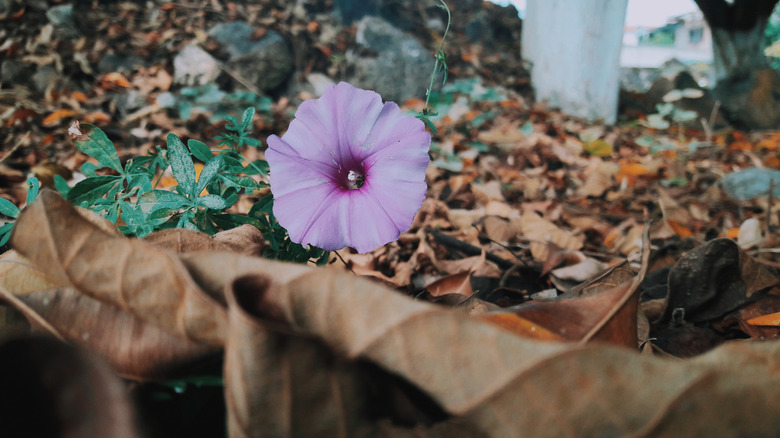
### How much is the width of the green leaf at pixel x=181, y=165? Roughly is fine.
1 cm

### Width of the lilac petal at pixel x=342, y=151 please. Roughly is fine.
8 cm

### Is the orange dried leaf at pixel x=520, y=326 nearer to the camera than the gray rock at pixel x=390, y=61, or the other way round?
the orange dried leaf

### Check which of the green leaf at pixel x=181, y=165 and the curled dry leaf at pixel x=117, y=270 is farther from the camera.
the green leaf

